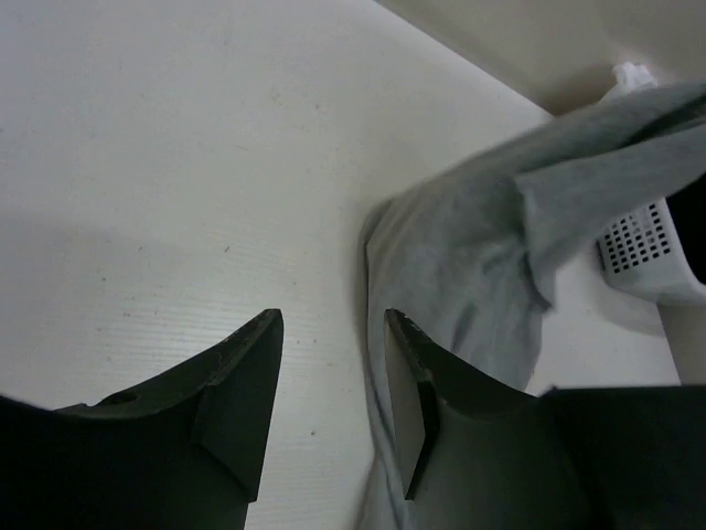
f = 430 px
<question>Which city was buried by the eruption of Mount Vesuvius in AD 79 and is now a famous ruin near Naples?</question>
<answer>The city was Pompeii.</answer>
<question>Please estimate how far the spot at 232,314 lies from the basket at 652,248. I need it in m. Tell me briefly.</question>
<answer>Measured point to point, the spot at 232,314 and the basket at 652,248 are 0.543 m apart.</answer>
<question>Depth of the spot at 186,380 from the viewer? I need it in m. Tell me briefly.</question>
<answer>Measured from the camera, the spot at 186,380 is 0.085 m away.</answer>
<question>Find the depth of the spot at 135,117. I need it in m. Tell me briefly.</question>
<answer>The spot at 135,117 lies at roughly 0.289 m from the camera.</answer>
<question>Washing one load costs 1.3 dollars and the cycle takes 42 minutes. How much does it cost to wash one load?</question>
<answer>Washing one load costs 1.3 dollars.</answer>
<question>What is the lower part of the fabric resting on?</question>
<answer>The lower part of the fabric is resting on a pale, flat surface.</answer>
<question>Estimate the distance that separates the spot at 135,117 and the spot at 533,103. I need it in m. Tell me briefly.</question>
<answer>The estimated distance from the spot at 533,103 to the spot at 135,117 is 0.602 m.</answer>
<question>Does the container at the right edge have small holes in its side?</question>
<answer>Yes, it does.</answer>
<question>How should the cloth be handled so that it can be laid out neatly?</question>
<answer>Pinch it firmly near an edge or corner and move it slowly so that it doesn't bunch up.</answer>
